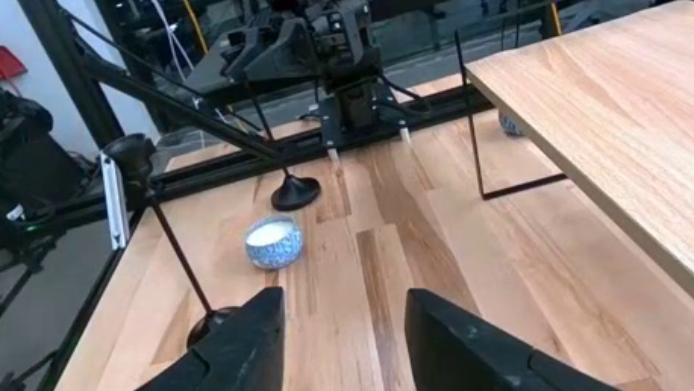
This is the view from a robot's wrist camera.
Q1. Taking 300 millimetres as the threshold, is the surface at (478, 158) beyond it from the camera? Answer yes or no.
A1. Yes.

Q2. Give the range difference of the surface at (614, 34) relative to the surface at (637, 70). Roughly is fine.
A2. 71 millimetres.

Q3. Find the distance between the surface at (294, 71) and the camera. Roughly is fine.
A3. 540 millimetres.

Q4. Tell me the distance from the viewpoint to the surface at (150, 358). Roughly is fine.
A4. 453 millimetres.

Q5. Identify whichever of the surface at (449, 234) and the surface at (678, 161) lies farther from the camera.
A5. The surface at (449, 234).

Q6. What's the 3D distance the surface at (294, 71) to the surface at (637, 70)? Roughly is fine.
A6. 316 millimetres.

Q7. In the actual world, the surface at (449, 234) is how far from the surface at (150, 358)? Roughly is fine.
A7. 321 millimetres.

